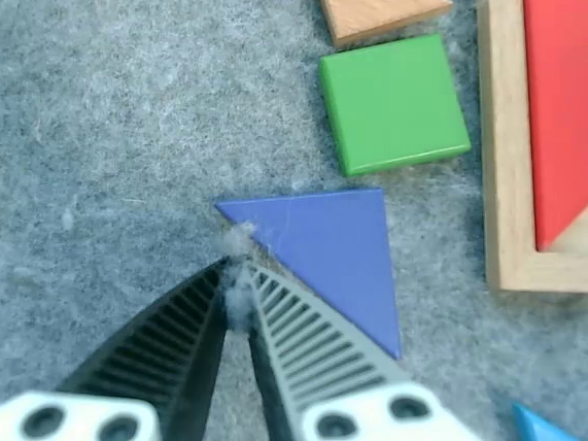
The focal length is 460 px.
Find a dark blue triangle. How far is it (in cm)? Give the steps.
Location: (327, 237)
Opposite edges: (305, 283), (382, 194)
Apparent size = √((382 - 305)² + (283 - 194)²) = 118 px
Actual size ≈ 3.2 cm
Distance = focal length × actual size / apparent size = 460 × 3.2 / 118 = 12.5 cm
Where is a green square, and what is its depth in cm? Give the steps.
Location: (394, 111)
Opposite edges: (330, 118), (455, 92)
Apparent size = √((455 - 330)² + (118 - 92)²) = 128 px
Actual size ≈ 3.5 cm
Distance = focal length × actual size / apparent size = 460 × 3.5 / 128 = 12.6 cm
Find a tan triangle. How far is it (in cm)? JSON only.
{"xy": [367, 0], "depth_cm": 13.4}
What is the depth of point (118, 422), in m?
0.07
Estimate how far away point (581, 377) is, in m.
0.13
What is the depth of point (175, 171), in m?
0.14
